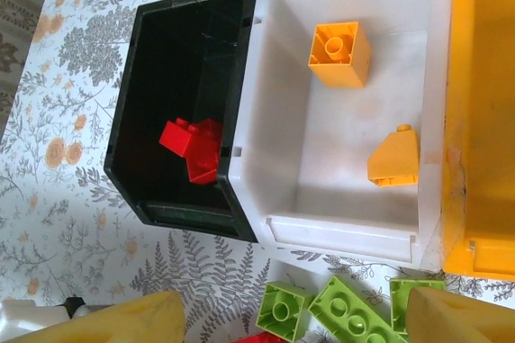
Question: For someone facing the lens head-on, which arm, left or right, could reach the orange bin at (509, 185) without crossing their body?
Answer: left

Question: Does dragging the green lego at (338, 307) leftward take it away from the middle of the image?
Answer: no

